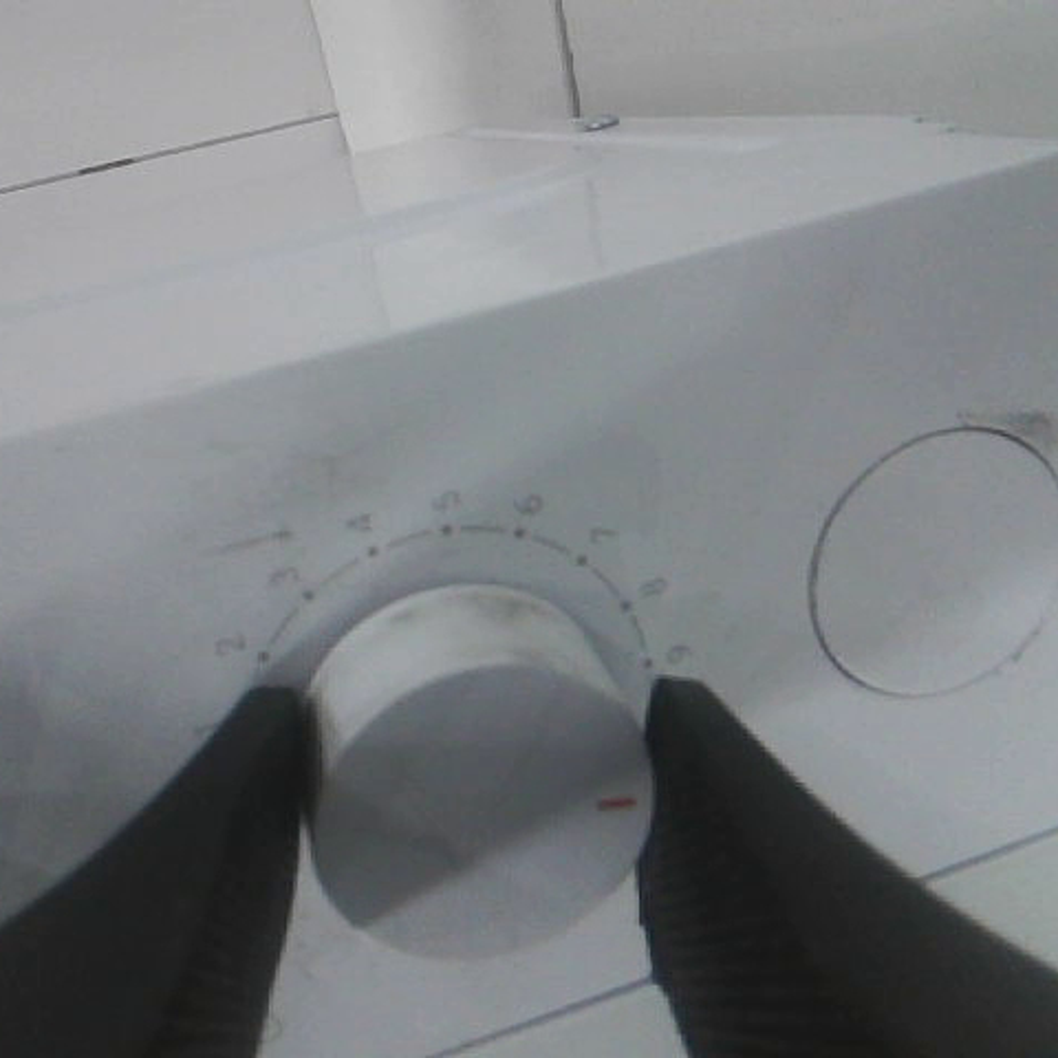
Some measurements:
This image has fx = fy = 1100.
A gripper closing on the dial needs an opening of about 3.3 cm.
Measured point to point, the dial near (466, 772) and the round button near (940, 563) are 6.7 cm apart.
The z-distance from the camera to the dial is 10.7 cm.
From where the picture was taken, the round button is about 13.5 cm away.
